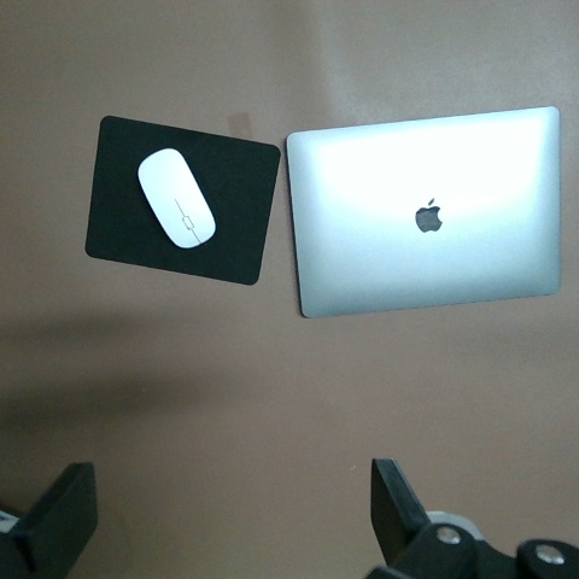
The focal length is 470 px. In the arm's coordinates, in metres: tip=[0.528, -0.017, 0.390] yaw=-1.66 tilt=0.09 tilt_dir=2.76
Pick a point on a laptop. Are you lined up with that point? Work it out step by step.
Laptop: pixel (432, 211)
Spot straight below the gripper: (265, 289)
Gap right in the picture ≈ 0.190 m
Gap up in the picture ≈ 0.086 m
Picture right, in the arm's axes = (cos(yaw), sin(yaw)) = (cos(-1.66), sin(-1.66)) = (-0.089, -0.996)
Picture up, in the arm's axes = (-sin(yaw), cos(yaw)) = (0.996, -0.089)
Move = gap right · picture right + gap up · picture up = 0.190 · (-0.089, -0.996) + 0.086 · (0.996, -0.089) = (0.069, -0.197) m
New position = tip + move = (0.528, -0.017) + (0.069, -0.197) = (0.597, -0.214) m
Distance to move = √(0.069² + (-0.197)²) = 0.209 m
Lined up (within 0.02 m)? 0.209 ≥ 0.02, so no
